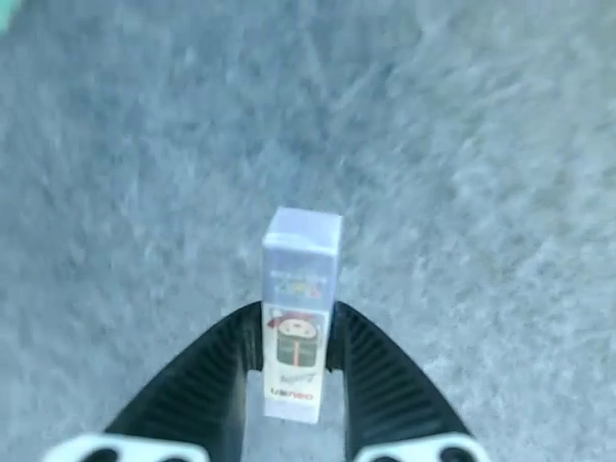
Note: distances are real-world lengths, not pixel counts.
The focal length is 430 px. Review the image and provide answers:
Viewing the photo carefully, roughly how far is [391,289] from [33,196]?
0.478ft

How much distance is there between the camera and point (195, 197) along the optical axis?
0.170 m

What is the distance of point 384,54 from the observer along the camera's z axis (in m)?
0.160

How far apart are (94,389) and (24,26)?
0.475 feet

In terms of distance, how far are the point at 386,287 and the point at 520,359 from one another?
0.068 m

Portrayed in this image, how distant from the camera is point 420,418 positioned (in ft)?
0.277

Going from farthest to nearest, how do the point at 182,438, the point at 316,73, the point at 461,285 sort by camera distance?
1. the point at 461,285
2. the point at 316,73
3. the point at 182,438

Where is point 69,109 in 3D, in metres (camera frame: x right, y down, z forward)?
(-0.092, -0.045, 0.161)

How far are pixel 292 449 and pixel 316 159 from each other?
12.9cm

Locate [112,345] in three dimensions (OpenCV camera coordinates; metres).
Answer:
(-0.086, 0.047, 0.182)

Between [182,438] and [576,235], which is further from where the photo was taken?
[576,235]

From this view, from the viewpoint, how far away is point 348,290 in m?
0.180

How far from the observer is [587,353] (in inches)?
7.47

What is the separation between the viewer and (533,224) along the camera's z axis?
0.579ft

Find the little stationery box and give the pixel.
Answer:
(301, 252)

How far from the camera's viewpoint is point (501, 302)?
0.601 feet

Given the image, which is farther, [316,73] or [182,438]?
[316,73]

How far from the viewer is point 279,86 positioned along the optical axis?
0.530 feet
